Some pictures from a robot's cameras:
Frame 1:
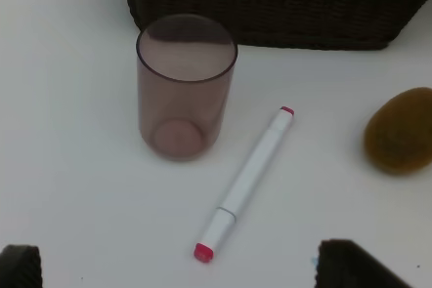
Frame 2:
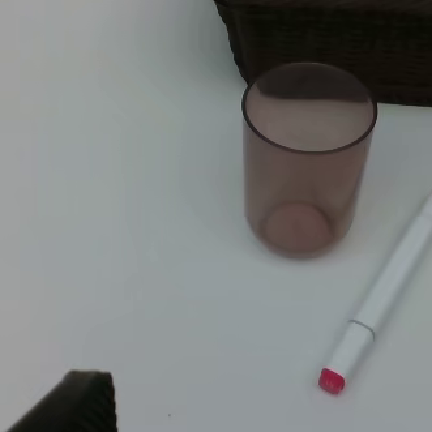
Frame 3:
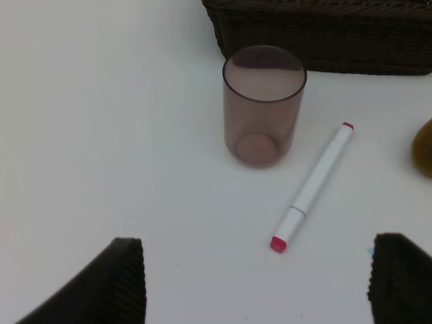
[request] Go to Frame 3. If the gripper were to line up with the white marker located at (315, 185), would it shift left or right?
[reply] right
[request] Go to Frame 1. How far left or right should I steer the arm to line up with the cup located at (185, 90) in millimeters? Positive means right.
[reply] 13
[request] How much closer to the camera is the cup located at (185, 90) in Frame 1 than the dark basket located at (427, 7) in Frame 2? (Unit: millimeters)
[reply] 79
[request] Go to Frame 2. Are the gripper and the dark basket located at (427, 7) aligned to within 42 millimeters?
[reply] no
